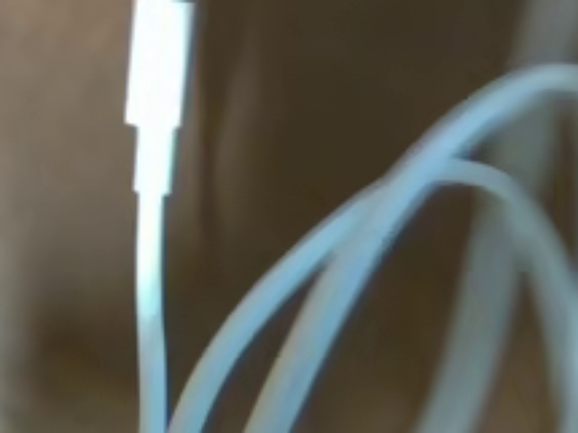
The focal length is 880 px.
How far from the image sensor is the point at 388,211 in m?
0.15

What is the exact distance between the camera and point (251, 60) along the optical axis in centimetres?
14.5

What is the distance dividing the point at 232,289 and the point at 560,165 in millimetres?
60

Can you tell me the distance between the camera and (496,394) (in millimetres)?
154

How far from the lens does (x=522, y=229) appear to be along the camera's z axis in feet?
0.51

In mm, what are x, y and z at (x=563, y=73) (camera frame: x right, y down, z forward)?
(45, -24, 160)

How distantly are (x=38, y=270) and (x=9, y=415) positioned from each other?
0.078ft

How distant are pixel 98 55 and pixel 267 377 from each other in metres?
0.06

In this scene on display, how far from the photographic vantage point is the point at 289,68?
0.483 ft

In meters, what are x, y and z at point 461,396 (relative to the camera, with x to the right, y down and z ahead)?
(0.028, 0.030, 0.153)

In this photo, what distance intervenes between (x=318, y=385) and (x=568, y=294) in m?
0.05

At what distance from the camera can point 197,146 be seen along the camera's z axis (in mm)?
142

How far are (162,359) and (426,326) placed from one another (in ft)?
0.15

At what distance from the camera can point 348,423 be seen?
14.7 centimetres

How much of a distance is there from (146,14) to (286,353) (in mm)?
60

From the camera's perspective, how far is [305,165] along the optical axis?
0.483ft

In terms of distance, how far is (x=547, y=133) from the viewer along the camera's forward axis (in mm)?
159

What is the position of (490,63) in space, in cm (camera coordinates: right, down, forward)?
(3.3, -2.6, 15.7)
